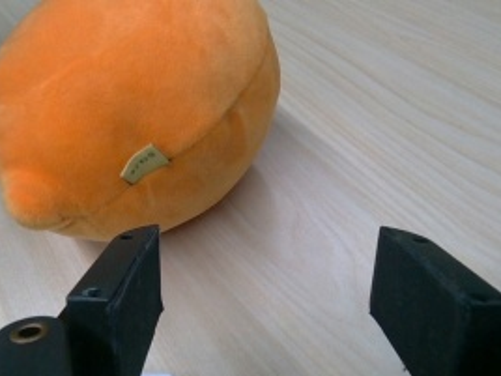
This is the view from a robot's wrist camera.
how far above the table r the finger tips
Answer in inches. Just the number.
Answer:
3.2
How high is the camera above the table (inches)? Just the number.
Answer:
7.0
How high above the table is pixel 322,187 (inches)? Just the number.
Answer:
0.0
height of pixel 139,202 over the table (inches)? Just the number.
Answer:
2.1
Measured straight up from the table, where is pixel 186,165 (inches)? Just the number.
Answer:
2.4
